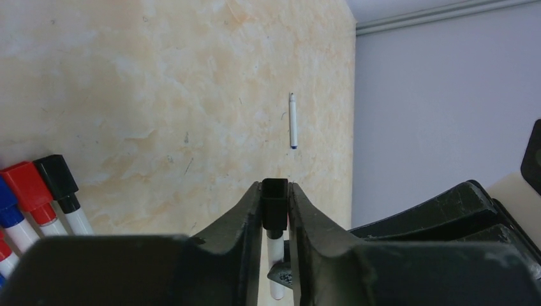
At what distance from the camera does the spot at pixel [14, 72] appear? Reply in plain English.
Looks like 14.2 centimeters.
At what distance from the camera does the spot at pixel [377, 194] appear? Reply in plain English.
Looks like 78.1 centimeters.
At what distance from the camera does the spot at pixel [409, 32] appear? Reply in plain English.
Looks like 76.7 centimeters.
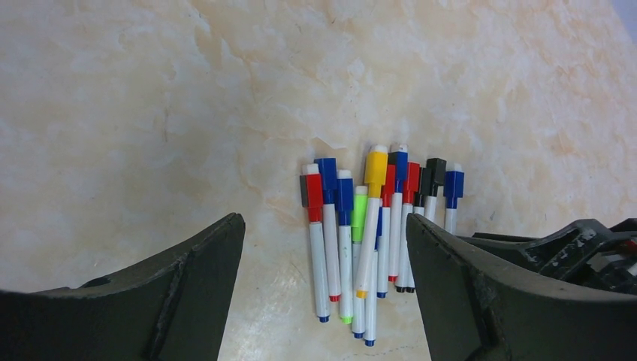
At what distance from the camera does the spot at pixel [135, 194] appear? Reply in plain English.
Looks like 18.8 centimeters.
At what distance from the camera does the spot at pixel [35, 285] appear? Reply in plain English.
Looks like 16.6 centimeters.
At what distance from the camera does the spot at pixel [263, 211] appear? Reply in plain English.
Looks like 22.1 centimeters.
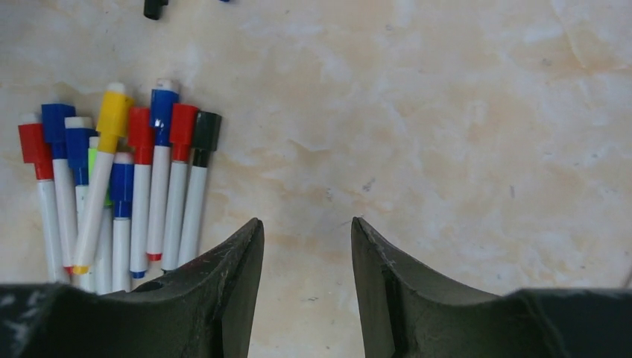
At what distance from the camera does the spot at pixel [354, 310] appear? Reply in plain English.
Looks like 20.5 centimeters.
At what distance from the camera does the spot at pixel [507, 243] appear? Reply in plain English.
Looks like 20.3 centimeters.
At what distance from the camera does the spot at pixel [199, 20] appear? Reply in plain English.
Looks like 19.8 centimeters.
